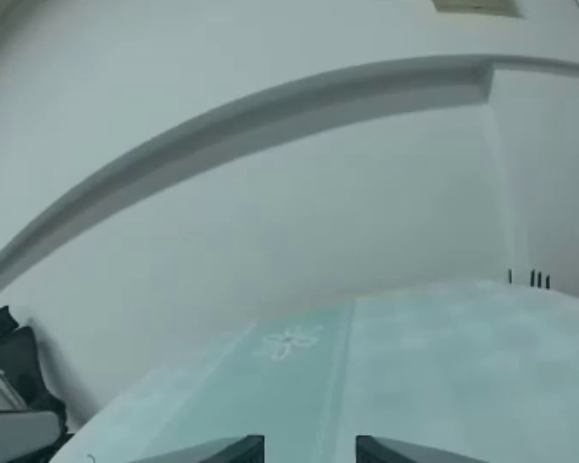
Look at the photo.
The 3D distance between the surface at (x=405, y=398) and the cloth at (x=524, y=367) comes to 15.5 centimeters.
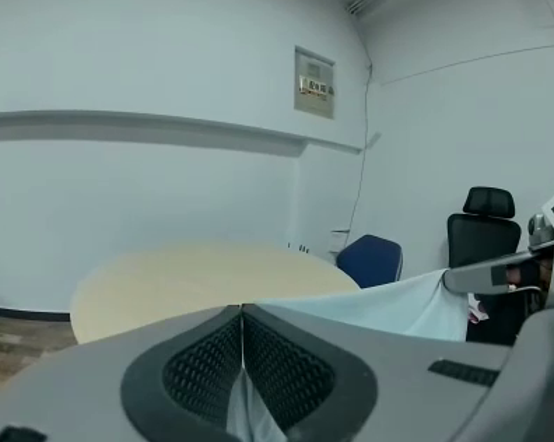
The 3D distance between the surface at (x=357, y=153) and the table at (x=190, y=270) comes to 188.6 centimeters.
